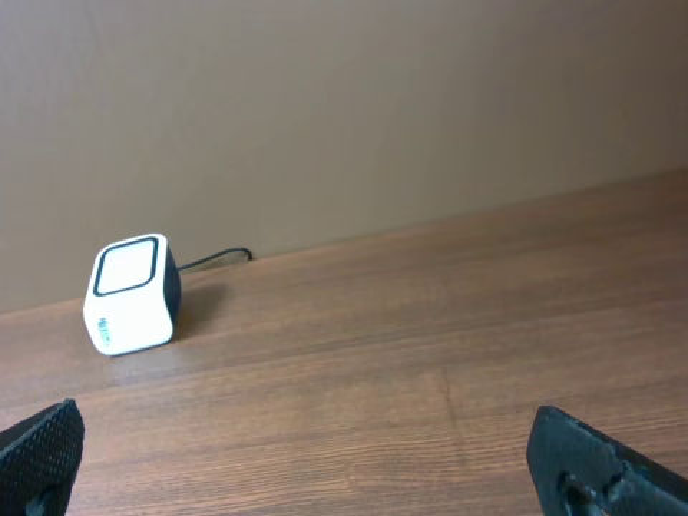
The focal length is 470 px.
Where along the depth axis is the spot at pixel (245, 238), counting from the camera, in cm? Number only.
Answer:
62.2
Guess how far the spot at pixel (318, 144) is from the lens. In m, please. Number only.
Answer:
0.572
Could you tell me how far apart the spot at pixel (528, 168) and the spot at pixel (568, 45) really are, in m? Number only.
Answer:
0.143
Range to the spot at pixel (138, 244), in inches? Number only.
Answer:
20.9
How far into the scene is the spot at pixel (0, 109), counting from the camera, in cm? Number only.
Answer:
52.4
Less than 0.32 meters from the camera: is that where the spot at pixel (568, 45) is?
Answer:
no
